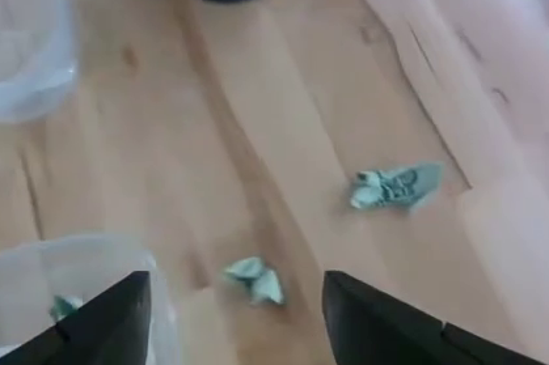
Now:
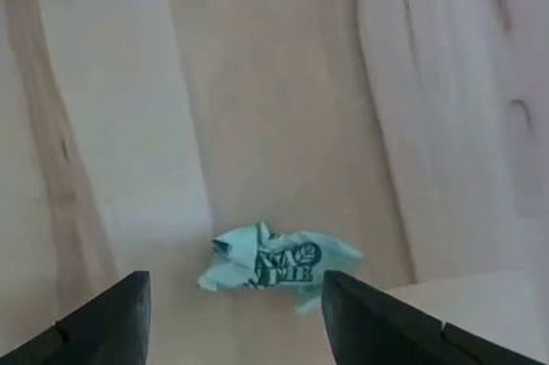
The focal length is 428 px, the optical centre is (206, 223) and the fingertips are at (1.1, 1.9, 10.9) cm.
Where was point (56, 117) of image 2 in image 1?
[240, 137]
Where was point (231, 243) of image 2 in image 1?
[367, 174]
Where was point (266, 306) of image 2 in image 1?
[389, 216]
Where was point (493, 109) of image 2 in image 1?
[485, 96]
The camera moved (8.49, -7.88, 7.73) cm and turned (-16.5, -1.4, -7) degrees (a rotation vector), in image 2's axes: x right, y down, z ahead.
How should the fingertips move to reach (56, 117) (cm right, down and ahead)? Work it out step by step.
In image 1: (240, 137)
Lens distortion: small
Corrected for the turn = (240, 137) rotated by (16.5, 1.4, 7) degrees = (274, 3)
Parallax in x = 274 - 56 = 218 px
Pixels from centre = 274 - 206 = 68 px
Depth = (focal length · move right - pixels from centre · move ahead) / parallax = (428 · 8.49 - 68 · 7.73) / 218 = (3633.72 - 525.64) / 218 = 3108.08 / 218 = 14.3 cm
Right of the camera = (x - centre x) · depth / focal length = (56 - 206) · 14.3 / 428 = -5.0 cm
Down from the camera = (y - centre y) · depth / focal length = (117 - 223) · 14.3 / 428 = -3.5 cm
From the fingertips = (right, down, depth) - fingertips = (-5.0, -3.5, 14.3) - (1.1, 1.9, 10.9) = (-6.1, -5.4, 3.4) cm
Between the fingers? no
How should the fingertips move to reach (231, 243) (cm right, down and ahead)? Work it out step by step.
In image 1: (367, 174)
Lens distortion: small
Corrected for the turn = (367, 174) rotated by (16.5, 1.4, 7) degrees = (404, 63)
Parallax in y = 63 - 243 = -180 px
Pixels from centre = 63 - 223 = -160 px
Depth = (focal length · move down - pixels from centre · move ahead) / parallax = (428 · (-7.88) - (-160) · 7.73) / (-180) = (-3372.64 - (-1236.8)) / (-180) = -2135.84 / (-180) = 11.9 cm
Right of the camera = (x - centre x) · depth / focal length = (231 - 206) · 11.9 / 428 = 0.7 cm
Down from the camera = (y - centre y) · depth / focal length = (243 - 223) · 11.9 / 428 = 0.6 cm
From the fingertips = (right, down, depth) - fingertips = (0.7, 0.6, 11.9) - (1.1, 1.9, 10.9) = (-0.4, -1.3, 1.0) cm
Between the fingers? maybe
